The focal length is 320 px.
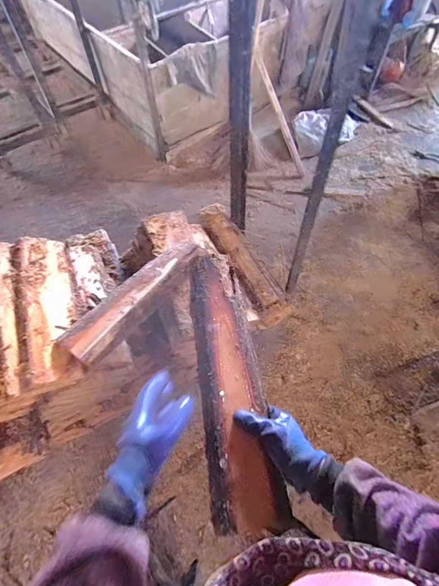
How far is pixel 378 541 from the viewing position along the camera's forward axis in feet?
1.224

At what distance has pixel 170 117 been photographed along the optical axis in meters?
1.996

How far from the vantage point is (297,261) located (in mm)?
1158

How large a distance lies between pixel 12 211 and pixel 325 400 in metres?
2.100

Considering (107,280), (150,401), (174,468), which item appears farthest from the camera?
(174,468)

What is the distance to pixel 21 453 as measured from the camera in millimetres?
804

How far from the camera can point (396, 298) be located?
1.698 m

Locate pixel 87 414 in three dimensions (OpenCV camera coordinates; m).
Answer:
(-0.440, 0.406, 1.055)

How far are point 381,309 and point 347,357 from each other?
0.372 meters

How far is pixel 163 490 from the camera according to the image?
119.8cm

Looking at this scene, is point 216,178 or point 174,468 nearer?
point 174,468

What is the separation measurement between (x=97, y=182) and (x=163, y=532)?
6.492 feet

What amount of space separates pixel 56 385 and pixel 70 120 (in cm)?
235.7

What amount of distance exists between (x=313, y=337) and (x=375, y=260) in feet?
2.177

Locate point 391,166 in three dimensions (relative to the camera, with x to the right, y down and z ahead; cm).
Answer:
(120.4, -88.4, 221.3)

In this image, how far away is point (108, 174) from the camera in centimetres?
216.8

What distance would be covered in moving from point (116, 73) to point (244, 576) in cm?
250.7

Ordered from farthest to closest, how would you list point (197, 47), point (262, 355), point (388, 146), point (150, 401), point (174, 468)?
point (388, 146), point (197, 47), point (262, 355), point (174, 468), point (150, 401)

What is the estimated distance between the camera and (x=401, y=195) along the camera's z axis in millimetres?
2079

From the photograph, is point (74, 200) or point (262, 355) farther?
point (74, 200)

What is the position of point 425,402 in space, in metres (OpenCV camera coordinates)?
(0.935, 0.496, 1.435)

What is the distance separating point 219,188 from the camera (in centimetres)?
207.1

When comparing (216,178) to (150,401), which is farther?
(216,178)
